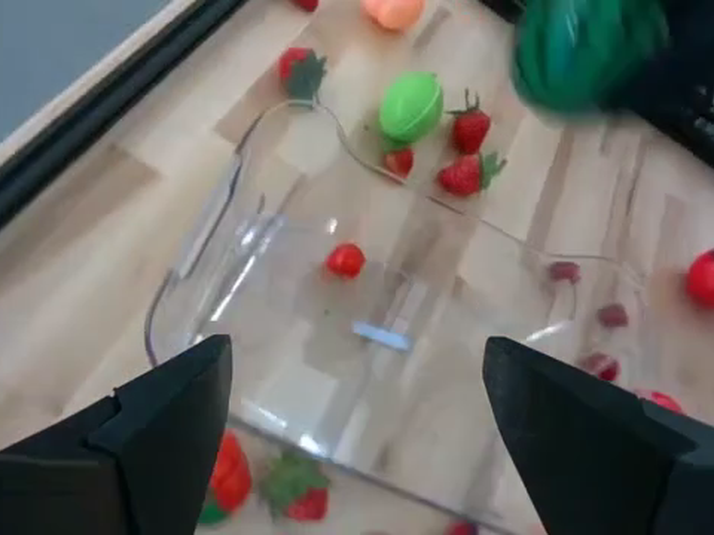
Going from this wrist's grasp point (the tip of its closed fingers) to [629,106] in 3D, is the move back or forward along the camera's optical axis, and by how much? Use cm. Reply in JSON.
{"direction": "forward", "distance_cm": 9.6}

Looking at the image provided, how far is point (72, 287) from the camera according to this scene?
0.278 m

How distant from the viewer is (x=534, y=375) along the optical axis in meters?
0.089

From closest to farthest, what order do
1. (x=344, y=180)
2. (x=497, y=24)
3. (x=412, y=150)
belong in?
(x=344, y=180) → (x=412, y=150) → (x=497, y=24)

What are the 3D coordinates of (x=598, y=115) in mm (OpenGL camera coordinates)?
(104, 66, -218)

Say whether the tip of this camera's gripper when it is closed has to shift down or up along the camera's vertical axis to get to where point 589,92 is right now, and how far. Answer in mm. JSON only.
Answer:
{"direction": "up", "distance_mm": 93}

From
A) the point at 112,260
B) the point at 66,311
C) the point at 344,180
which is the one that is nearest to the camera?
the point at 66,311

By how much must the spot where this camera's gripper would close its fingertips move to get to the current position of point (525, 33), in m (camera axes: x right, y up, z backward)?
(0.072, 0.122, -0.105)

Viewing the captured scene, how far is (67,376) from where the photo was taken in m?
0.260

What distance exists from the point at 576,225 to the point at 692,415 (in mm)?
186

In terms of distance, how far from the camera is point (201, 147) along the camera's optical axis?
1.137 ft

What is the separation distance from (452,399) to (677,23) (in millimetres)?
249

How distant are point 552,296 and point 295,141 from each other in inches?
9.83

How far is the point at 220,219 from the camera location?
0.332 metres

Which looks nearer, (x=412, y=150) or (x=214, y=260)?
(x=214, y=260)

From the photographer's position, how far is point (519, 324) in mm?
395

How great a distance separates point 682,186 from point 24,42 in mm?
633

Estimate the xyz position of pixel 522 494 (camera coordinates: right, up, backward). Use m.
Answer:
(0.114, -0.157, -0.340)

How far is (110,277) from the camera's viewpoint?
289 mm

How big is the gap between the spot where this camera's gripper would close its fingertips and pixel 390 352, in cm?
23.7

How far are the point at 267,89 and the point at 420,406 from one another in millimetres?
273

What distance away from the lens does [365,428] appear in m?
0.315

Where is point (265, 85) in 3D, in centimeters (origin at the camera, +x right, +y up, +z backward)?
(-7.5, 14.9, -38.9)

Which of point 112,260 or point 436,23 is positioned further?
point 436,23

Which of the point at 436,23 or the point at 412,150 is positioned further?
the point at 436,23

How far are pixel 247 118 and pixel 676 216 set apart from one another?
446 mm

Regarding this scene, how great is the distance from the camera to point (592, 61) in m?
0.204
